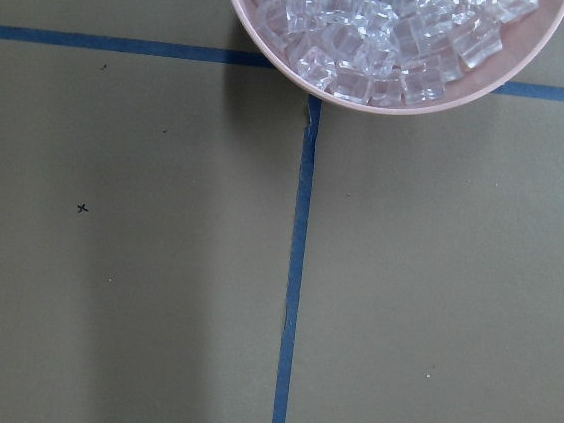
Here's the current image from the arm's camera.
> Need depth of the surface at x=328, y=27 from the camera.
About 11.6 inches.
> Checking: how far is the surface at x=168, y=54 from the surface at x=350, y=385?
About 11.5 inches.
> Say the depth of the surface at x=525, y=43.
About 10.9 inches.
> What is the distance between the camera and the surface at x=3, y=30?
About 13.5 inches.
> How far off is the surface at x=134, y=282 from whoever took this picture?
About 14.0 inches.
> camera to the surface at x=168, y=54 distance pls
About 13.7 inches.
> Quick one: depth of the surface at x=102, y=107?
About 13.7 inches.
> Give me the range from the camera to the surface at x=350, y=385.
About 14.4 inches.
